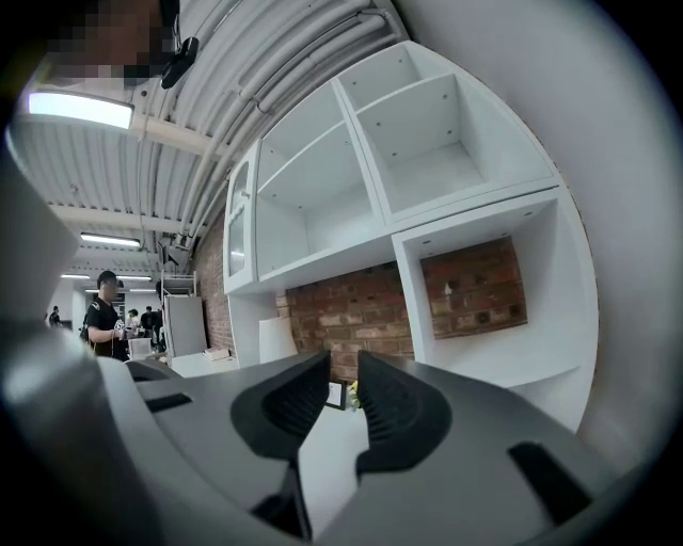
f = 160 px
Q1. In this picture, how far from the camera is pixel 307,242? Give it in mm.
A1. 680 millimetres

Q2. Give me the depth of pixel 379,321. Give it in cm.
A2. 56.4 centimetres

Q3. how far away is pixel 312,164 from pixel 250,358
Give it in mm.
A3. 794 millimetres

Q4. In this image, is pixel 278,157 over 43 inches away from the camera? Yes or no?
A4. No

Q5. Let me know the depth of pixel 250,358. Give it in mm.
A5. 598 millimetres

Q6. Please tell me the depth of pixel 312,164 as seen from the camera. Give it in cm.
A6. 43.6 centimetres

